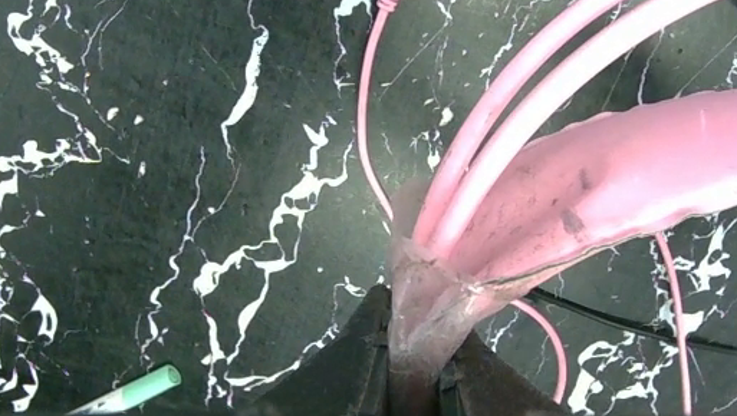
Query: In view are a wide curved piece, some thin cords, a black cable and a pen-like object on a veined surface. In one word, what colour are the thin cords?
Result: Pink
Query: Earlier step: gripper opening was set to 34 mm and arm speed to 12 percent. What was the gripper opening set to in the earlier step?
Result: 34 mm
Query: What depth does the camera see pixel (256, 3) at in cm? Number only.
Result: 28.1
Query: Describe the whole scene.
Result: A gripper with clear wrapping around its tip is over a dark surface with white marble-like veins. Curved pink pieces and thin pink cords lie around the gripper, along with a black cable. A pen-like object with a green end is at the bottom left.
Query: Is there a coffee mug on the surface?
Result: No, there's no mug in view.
